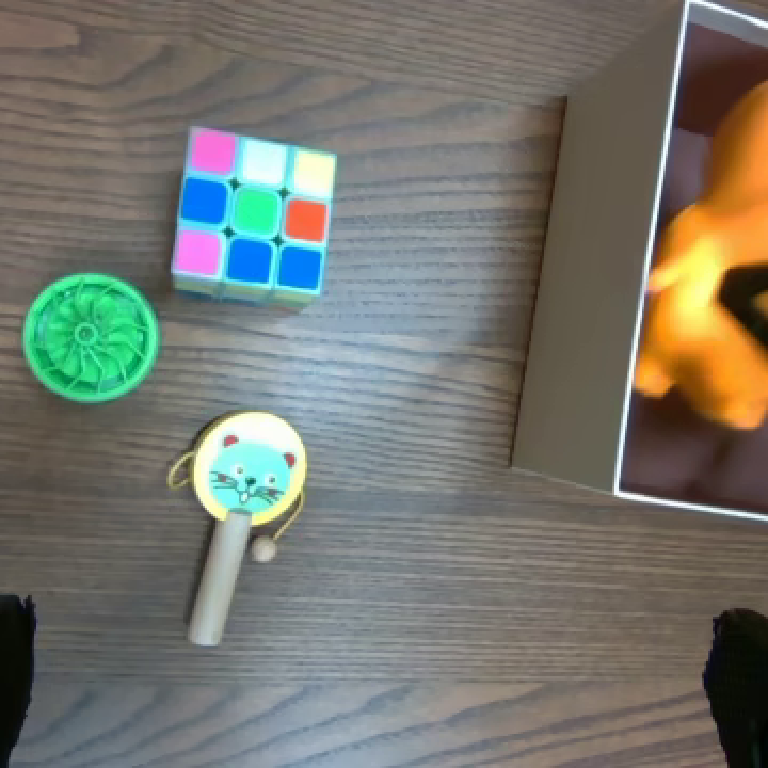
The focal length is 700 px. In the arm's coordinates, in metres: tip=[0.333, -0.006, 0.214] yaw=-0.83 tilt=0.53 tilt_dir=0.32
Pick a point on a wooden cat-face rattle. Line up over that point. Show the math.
Wooden cat-face rattle: pixel (250, 466)
Where the gripper would land: (259, 474)
Error right in the picture ≈ -0.004 m
Error up in the picture ≈ 0.004 m
Picture right, in the arm's axes = (cos(yaw), sin(yaw)) = (cos(-0.83), sin(-0.83)) = (0.675, -0.738)
Picture up, in the arm's axes = (-sin(yaw), cos(yaw)) = (0.738, 0.675)
Move = error right × picture right + error up × picture up = -0.004 × (0.675, -0.738) + 0.004 × (0.738, 0.675) = (0.000, 0.006) m
New position = tip + move = (0.333, -0.006) + (0.000, 0.006) = (0.333, 0.000) m
Distance to move = √(0.000² + 0.006²) = 0.006 m
Lined up already (within 0.02 m)? 0.006 < 0.02, so yes
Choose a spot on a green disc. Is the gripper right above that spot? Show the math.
Green disc: pixel (88, 318)
Where the gripper would land: (259, 474)
Error right in the picture ≈ -0.069 m
Error up in the picture ≈ 0.064 m
Picture right, in the arm's axes = (cos(yaw), sin(yaw)) = (cos(-0.83), sin(-0.83)) = (0.675, -0.738)
Picture up, in the arm's axes = (-sin(yaw), cos(yaw)) = (0.738, 0.675)
Move = error right × picture right + error up × picture up = -0.069 × (0.675, -0.738) + 0.064 × (0.738, 0.675) = (0.001, 0.094) m
New position = tip + move = (0.333, -0.006) + (0.001, 0.094) = (0.334, 0.088) m
Distance to move = √(0.001² + 0.094²) = 0.094 m
Lined up (within 0.02 m)? 0.094 ≥ 0.02, so no
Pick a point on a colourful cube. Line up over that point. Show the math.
Colourful cube: pixel (254, 210)
Where the gripper would land: (259, 474)
Error right in the picture ≈ -0.006 m
Error up in the picture ≈ 0.103 m
Picture right, in the arm's axes = (cos(yaw), sin(yaw)) = (cos(-0.83), sin(-0.83)) = (0.675, -0.738)
Picture up, in the arm's axes = (-sin(yaw), cos(yaw)) = (0.738, 0.675)
Move = error right × picture right + error up × picture up = -0.006 × (0.675, -0.738) + 0.103 × (0.738, 0.675) = (0.072, 0.074) m
New position = tip + move = (0.333, -0.006) + (0.072, 0.074) = (0.405, 0.068) m
Distance to move = √(0.072² + 0.074²) = 0.103 m
Lined up already (within 0.02 m)? 0.103 ≥ 0.02, so no
